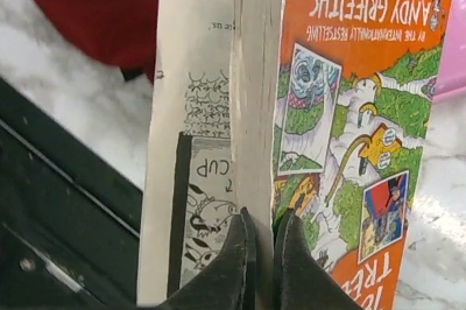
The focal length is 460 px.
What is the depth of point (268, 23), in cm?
12.8
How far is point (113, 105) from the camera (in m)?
0.406
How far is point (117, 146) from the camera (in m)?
0.404
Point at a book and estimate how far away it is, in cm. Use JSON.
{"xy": [302, 26], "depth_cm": 13.4}
